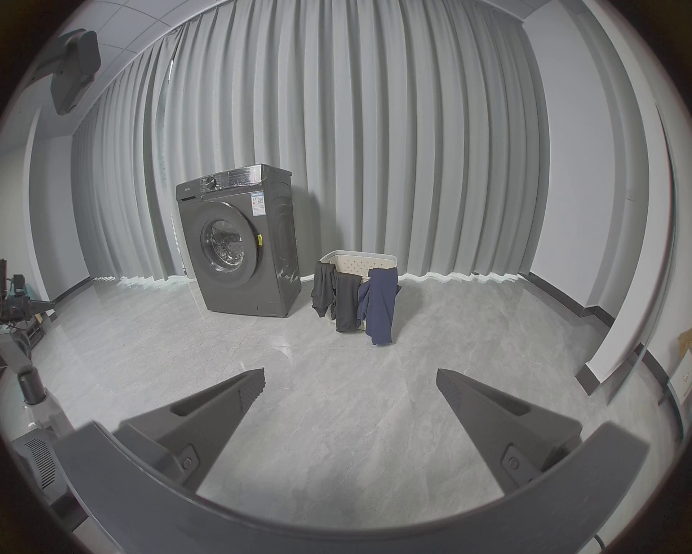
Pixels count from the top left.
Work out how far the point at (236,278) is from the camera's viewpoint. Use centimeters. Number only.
94.3
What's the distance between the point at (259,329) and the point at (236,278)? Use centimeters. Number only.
31.0
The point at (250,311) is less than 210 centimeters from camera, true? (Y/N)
Y
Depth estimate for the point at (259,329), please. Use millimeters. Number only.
995
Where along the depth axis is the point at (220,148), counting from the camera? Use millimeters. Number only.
1127
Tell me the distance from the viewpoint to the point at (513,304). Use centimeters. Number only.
111.8
